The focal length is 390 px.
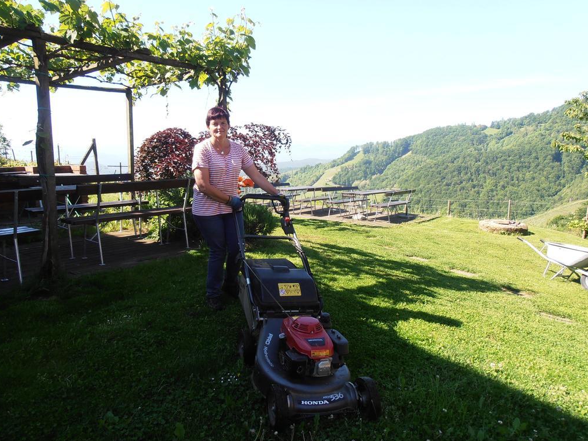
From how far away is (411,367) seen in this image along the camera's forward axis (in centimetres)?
309

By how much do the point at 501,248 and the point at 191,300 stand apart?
874 centimetres

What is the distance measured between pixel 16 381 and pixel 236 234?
6.38 ft

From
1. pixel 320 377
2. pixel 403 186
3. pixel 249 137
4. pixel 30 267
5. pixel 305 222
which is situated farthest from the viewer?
pixel 403 186

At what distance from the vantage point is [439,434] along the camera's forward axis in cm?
235

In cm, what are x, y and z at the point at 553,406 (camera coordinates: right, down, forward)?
(179, 128, 272)

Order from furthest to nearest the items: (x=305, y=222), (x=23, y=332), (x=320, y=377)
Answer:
(x=305, y=222)
(x=23, y=332)
(x=320, y=377)

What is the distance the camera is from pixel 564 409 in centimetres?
270

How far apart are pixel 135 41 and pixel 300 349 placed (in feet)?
14.6

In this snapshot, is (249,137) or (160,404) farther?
(249,137)

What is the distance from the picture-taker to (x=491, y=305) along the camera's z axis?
5014mm

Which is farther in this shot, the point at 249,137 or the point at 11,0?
the point at 249,137

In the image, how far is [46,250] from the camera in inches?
158

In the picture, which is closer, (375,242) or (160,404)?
(160,404)

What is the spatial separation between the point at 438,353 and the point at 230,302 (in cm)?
201

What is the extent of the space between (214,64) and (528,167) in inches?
3007

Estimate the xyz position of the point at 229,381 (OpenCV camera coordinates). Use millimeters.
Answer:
(-449, 1121, 2736)

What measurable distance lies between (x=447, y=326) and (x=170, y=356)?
2.68 meters

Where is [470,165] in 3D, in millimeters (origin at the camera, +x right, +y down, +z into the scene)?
(32721, -10263, 72574)

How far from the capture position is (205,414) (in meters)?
2.41

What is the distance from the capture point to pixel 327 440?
2.24 meters

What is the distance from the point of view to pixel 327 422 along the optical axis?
2410 mm

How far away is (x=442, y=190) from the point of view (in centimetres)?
6480
